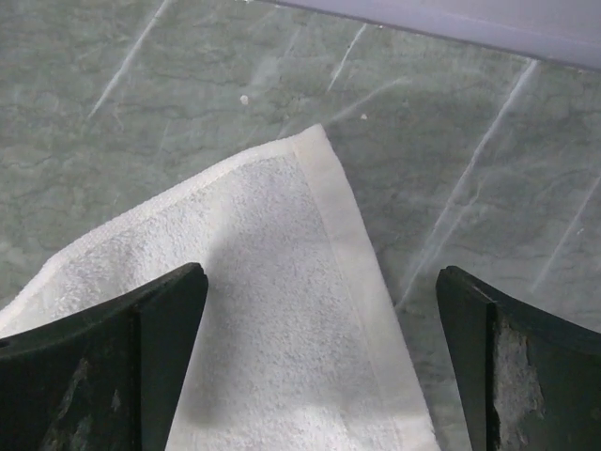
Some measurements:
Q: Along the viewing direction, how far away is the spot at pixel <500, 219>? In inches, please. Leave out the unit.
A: 5.9
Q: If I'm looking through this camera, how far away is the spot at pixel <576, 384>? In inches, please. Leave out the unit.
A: 2.3
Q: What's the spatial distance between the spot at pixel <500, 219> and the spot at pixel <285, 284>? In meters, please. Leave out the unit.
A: 0.086
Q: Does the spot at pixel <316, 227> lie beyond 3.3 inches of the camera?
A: Yes.
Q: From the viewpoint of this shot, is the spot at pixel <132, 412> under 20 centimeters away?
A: Yes.
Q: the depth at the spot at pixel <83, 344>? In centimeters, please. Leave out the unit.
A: 8.2
